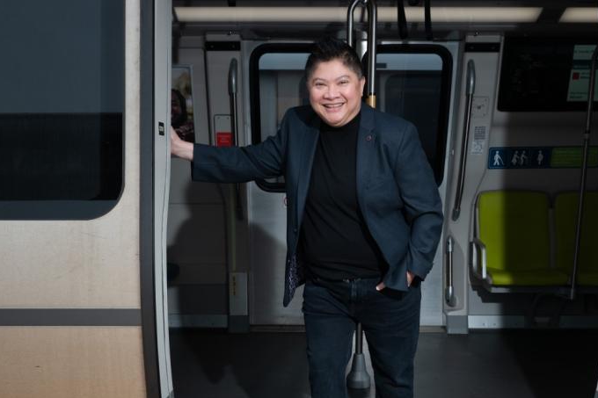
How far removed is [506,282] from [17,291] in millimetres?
3679

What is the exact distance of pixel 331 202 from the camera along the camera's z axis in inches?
123

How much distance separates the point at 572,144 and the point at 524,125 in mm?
406

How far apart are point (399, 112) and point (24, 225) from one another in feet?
11.5

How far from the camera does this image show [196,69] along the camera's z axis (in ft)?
19.1

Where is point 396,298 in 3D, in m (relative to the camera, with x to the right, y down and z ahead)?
(0.38, 0.39, 3.16)

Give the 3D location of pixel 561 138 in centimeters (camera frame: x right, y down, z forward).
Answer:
(192, -44, 588)

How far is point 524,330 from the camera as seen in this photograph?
5972 millimetres

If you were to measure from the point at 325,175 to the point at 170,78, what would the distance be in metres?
0.69

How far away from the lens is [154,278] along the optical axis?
2796 millimetres

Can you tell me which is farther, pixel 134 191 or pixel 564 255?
pixel 564 255

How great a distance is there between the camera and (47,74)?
2.80 metres

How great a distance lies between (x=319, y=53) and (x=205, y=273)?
3339 mm

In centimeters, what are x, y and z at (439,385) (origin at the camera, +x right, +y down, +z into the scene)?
(80, 107, 462)

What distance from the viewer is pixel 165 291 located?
293 centimetres

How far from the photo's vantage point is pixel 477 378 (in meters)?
4.74

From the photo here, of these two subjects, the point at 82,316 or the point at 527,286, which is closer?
the point at 82,316

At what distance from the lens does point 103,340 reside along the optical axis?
283cm

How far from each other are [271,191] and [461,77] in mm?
1594

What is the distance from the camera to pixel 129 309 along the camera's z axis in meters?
2.80

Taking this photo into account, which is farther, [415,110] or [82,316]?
[415,110]
